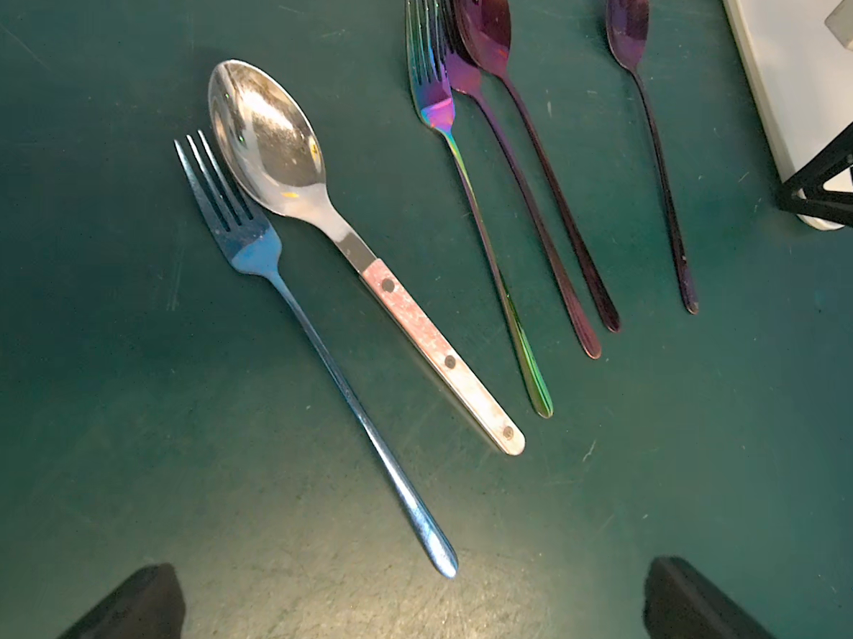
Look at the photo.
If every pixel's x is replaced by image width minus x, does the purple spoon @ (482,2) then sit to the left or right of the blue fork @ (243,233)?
left
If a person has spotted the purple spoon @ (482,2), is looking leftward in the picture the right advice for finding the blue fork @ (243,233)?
yes
